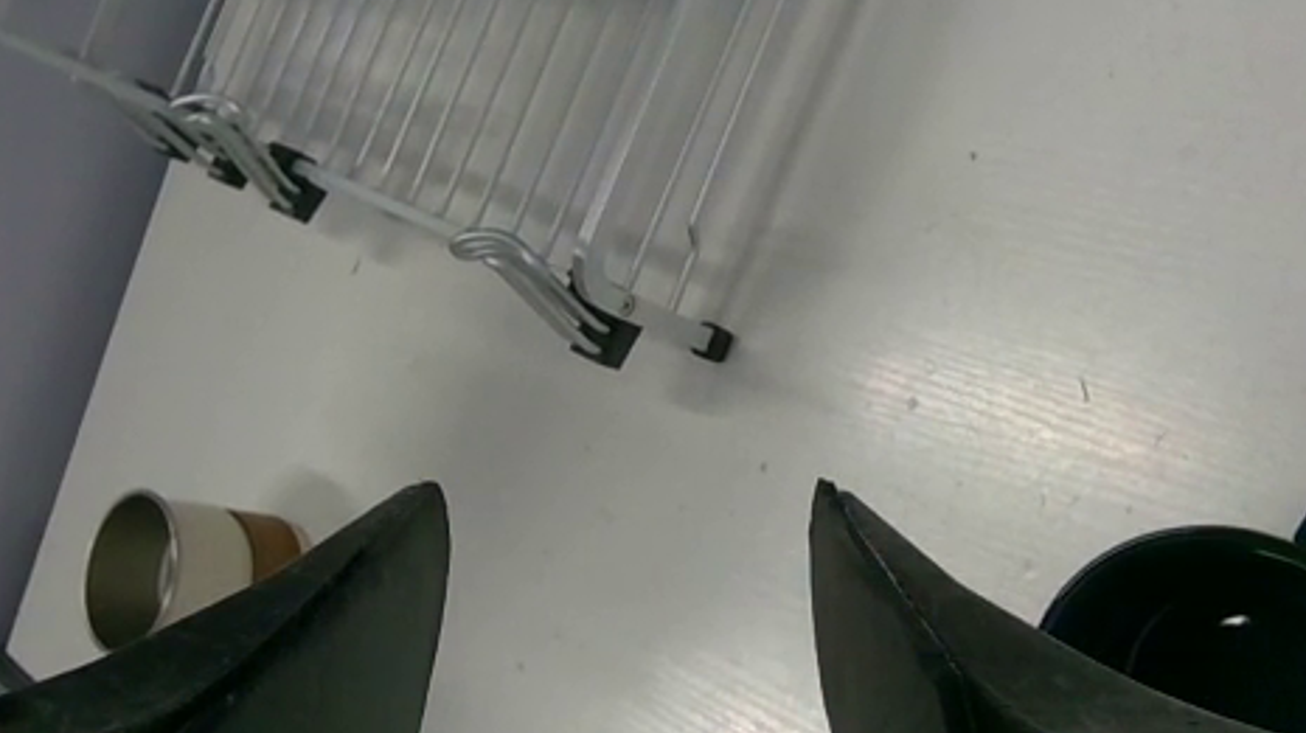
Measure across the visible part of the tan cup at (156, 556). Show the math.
Real size: about 8.7 cm
Endpoints: (84, 590), (252, 511)
Apparent size = sqrt((252 - 84)^2 + (590 - 511)^2) = 186 px
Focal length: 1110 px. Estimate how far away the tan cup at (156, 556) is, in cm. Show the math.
Depth = focal length * real size / apparent size = 1110 * 8.7 / 186 = 51.9 cm
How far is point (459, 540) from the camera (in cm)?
51.1
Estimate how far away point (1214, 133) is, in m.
0.361
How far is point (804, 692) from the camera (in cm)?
40.1
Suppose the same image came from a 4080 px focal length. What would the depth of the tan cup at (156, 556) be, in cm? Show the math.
Depth = focal length * real size / apparent size = 4080 * 8.7 / 186 = 190.8 cm
